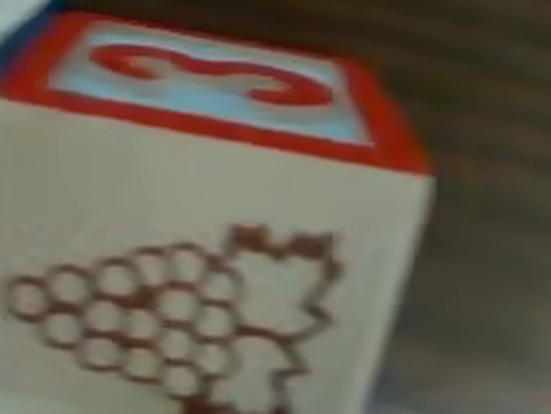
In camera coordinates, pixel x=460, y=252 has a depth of 3 inches.
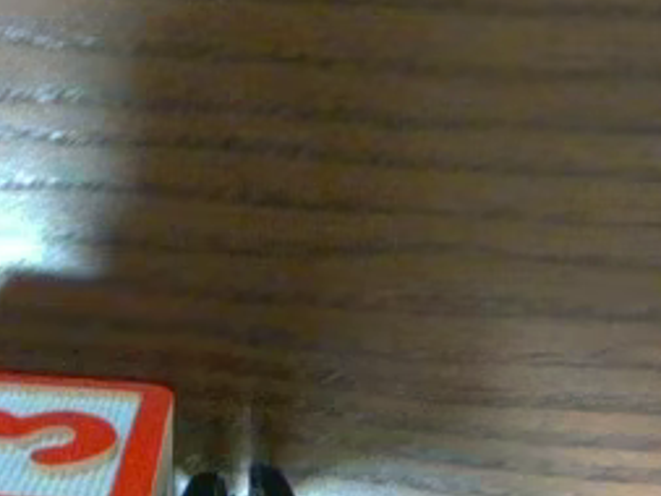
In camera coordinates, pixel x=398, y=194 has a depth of 4 inches.
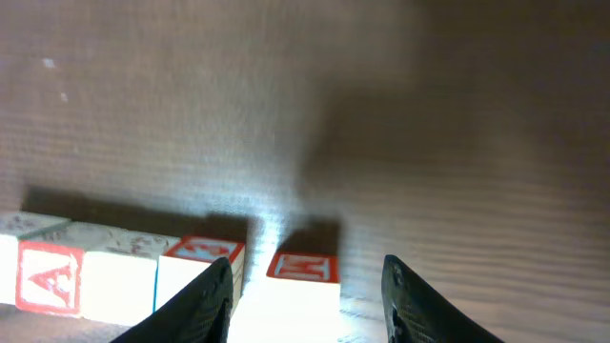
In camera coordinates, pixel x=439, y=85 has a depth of 6 inches.
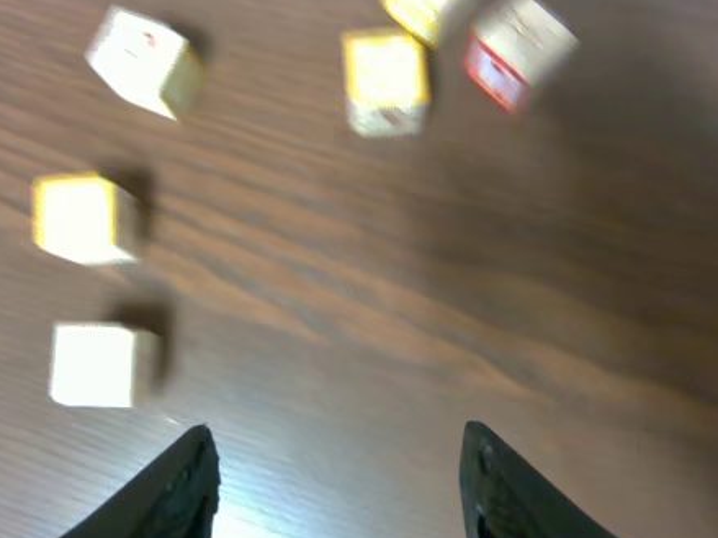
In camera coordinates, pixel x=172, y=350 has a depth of 9 inches.
